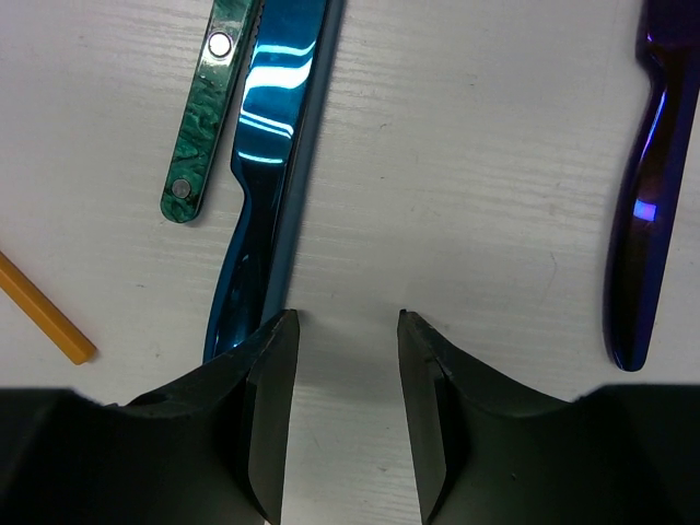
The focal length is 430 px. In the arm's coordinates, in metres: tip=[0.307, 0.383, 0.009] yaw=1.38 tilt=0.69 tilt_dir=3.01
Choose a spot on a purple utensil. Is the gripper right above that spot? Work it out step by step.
Purple utensil: at (669, 30)
Where the gripper would land: (346, 320)
Gap right in the image: about 0.097 m
Gap up in the image: about 0.091 m
Image right, in the arm's axes = (cos(yaw), sin(yaw)) = (cos(1.38), sin(1.38)) = (0.190, 0.982)
Image up, in the arm's axes = (-sin(yaw), cos(yaw)) = (-0.982, 0.190)
Move = gap right * image right + gap up * image up = 0.097 * (0.190, 0.982) + 0.091 * (-0.982, 0.190) = (-0.071, 0.113) m
Goal = tip + move = (0.307, 0.383) + (-0.071, 0.113) = (0.236, 0.496) m
Length of the move = sqrt((-0.071)^2 + 0.113^2) = 0.133 m
Lined up (within 0.02 m)? 0.133 >= 0.02, so no
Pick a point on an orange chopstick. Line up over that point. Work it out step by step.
Orange chopstick: at (18, 287)
Where the gripper would land: (346, 320)
Gap right in the image: about -0.116 m
Gap up in the image: about 0.011 m
Image right, in the arm's axes = (cos(yaw), sin(yaw)) = (cos(1.38), sin(1.38)) = (0.190, 0.982)
Image up, in the arm's axes = (-sin(yaw), cos(yaw)) = (-0.982, 0.190)
Move = gap right * image right + gap up * image up = -0.116 * (0.190, 0.982) + 0.011 * (-0.982, 0.190) = (-0.033, -0.112) m
Goal = tip + move = (0.307, 0.383) + (-0.033, -0.112) = (0.274, 0.271) m
Length of the move = sqrt((-0.033)^2 + (-0.112)^2) = 0.117 m
Lined up already (within 0.02 m)? 0.117 >= 0.02, so no
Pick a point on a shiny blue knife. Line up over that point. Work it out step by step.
Shiny blue knife: at (298, 32)
Where the gripper would land: (346, 320)
Gap right in the image: about -0.014 m
Gap up in the image: about 0.092 m
Image right, in the arm's axes = (cos(yaw), sin(yaw)) = (cos(1.38), sin(1.38)) = (0.190, 0.982)
Image up, in the arm's axes = (-sin(yaw), cos(yaw)) = (-0.982, 0.190)
Move = gap right * image right + gap up * image up = -0.014 * (0.190, 0.982) + 0.092 * (-0.982, 0.190) = (-0.093, 0.004) m
Goal = tip + move = (0.307, 0.383) + (-0.093, 0.004) = (0.214, 0.387) m
Length of the move = sqrt((-0.093)^2 + 0.004^2) = 0.093 m
Lined up already (within 0.02 m)? 0.093 >= 0.02, so no
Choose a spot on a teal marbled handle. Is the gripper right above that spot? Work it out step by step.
Teal marbled handle: at (232, 21)
Where the gripper would land: (346, 320)
Gap right in the image: about -0.034 m
Gap up in the image: about 0.095 m
Image right, in the arm's axes = (cos(yaw), sin(yaw)) = (cos(1.38), sin(1.38)) = (0.190, 0.982)
Image up, in the arm's axes = (-sin(yaw), cos(yaw)) = (-0.982, 0.190)
Move = gap right * image right + gap up * image up = -0.034 * (0.190, 0.982) + 0.095 * (-0.982, 0.190) = (-0.100, -0.015) m
Goal = tip + move = (0.307, 0.383) + (-0.100, -0.015) = (0.207, 0.368) m
Length of the move = sqrt((-0.100)^2 + (-0.015)^2) = 0.101 m
Lined up (within 0.02 m)? 0.101 >= 0.02, so no
